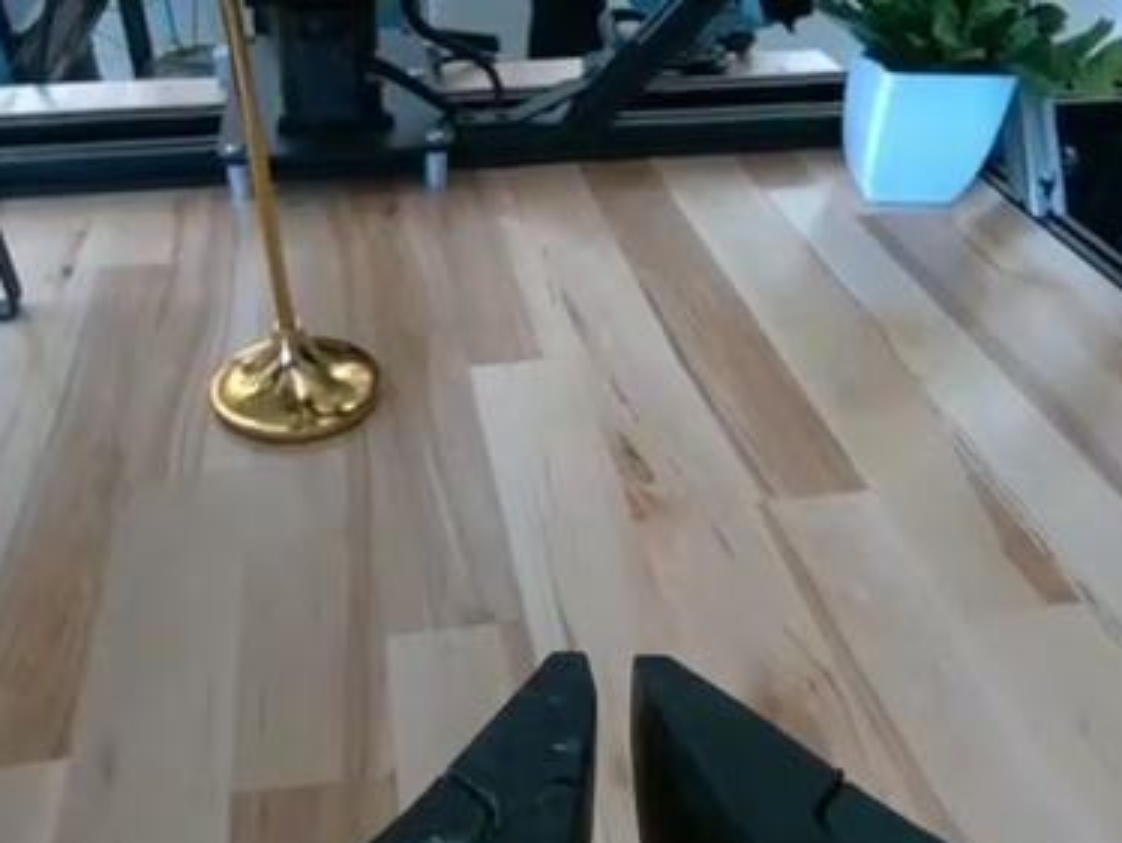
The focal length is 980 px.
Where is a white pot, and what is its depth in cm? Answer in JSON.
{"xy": [922, 115], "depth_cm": 47.8}
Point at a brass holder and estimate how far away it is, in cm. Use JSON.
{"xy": [295, 388], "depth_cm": 37.7}
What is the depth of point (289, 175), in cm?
52.5
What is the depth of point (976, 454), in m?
0.364
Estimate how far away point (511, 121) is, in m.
0.547
